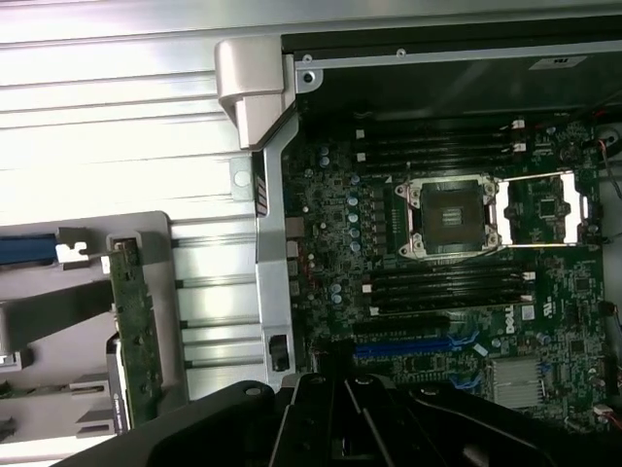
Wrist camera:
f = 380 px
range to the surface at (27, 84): 0.363 metres.
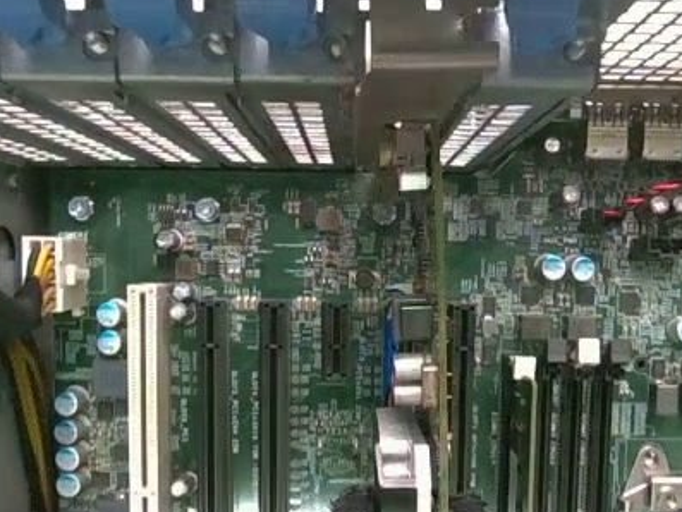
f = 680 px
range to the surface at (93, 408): 0.224 metres.
